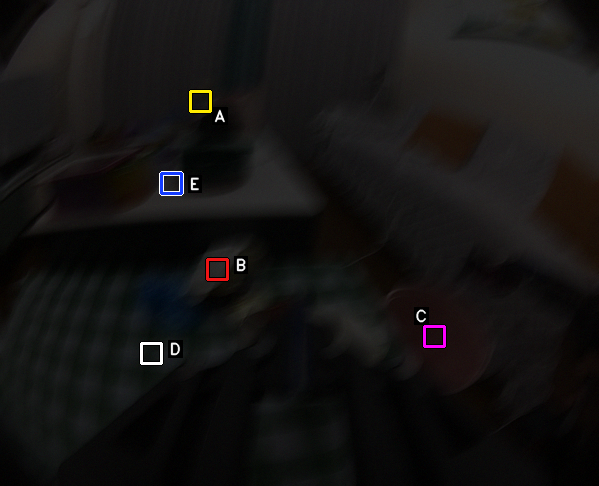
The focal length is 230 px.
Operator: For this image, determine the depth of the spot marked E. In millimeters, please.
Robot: 394 millimetres.
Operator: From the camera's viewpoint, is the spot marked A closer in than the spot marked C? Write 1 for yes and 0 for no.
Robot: 0
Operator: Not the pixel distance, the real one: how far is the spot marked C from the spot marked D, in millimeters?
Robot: 566 millimetres.
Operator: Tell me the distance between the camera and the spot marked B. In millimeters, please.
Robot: 252 millimetres.
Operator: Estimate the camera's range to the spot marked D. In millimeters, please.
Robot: 217 millimetres.
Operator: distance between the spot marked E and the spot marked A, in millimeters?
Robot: 1758 millimetres.
